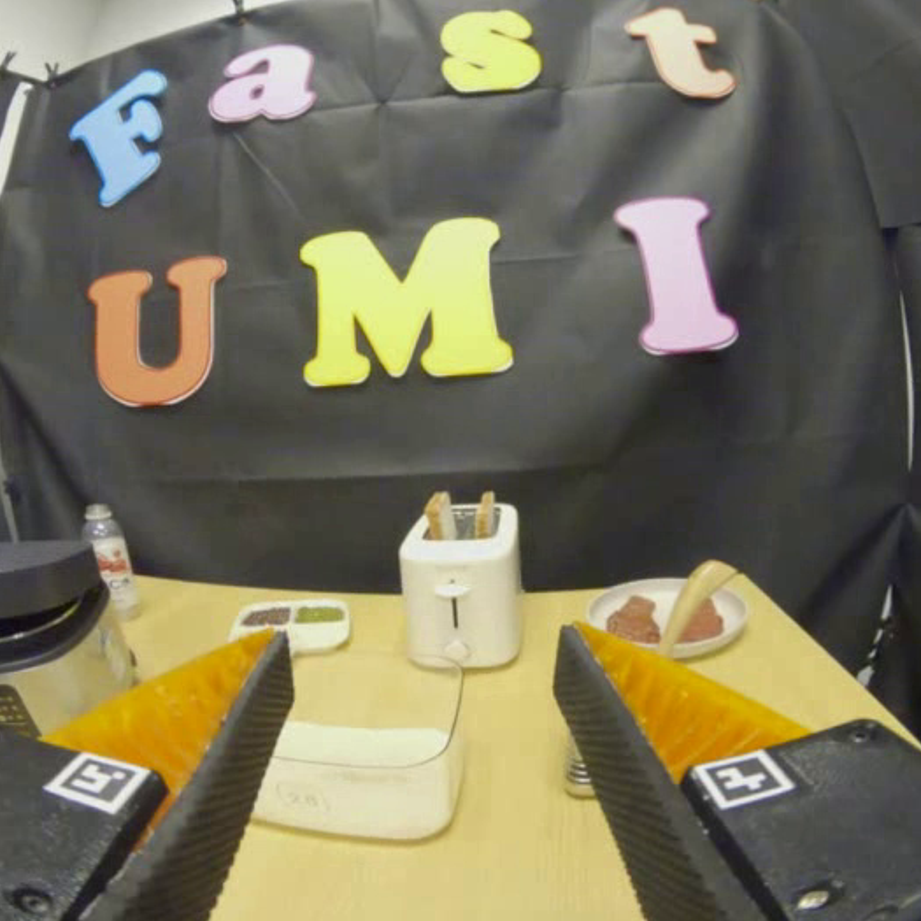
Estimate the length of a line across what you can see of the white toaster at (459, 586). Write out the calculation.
Actual size ≈ 12.5 cm
Edges: (402, 588), (520, 584)
Size in pixels = √((520 − 402)² + (588 − 584)²) = 118 px
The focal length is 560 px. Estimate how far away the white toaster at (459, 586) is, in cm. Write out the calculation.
Depth = focal length × actual size ÷ size in pixels = 560 × 12.5 ÷ 118 = 59.3 cm
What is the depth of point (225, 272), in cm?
93.8
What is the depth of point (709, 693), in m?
0.096
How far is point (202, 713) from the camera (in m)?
0.100
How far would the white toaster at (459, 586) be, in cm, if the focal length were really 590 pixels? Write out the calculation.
Depth = focal length × actual size ÷ size in pixels = 590 × 12.5 ÷ 118 = 62.5 cm
